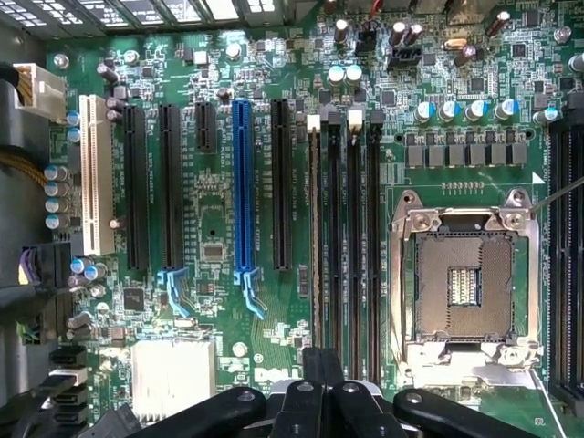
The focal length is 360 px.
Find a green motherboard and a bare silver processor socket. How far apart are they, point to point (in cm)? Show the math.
Green motherboard: pixel (220, 228), depth ≈ 20.1 cm
Bare silver processor socket: pixel (464, 283), depth ≈ 19.0 cm
Offset across the image ≈ 13.5 cm
Depth offset = 20.1 − 19.0 = 1.1 cm
Distance = √(offset across the image² + depth offset²) = √(13.5² + 1.1²) = 13.5 cm
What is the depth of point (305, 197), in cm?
19.7
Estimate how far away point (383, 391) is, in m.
0.20
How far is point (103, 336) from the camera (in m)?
0.21
